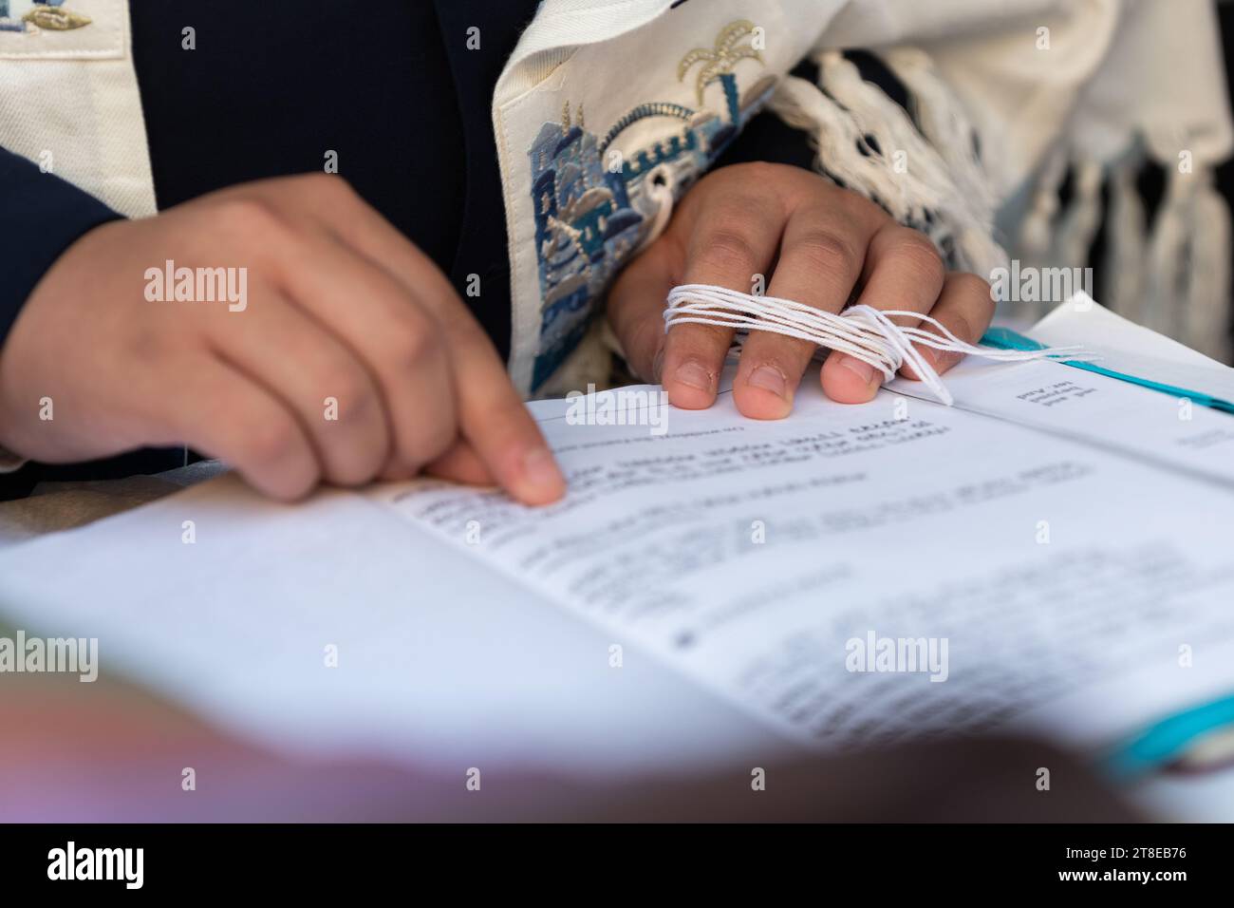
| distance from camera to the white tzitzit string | 0.483 m. |
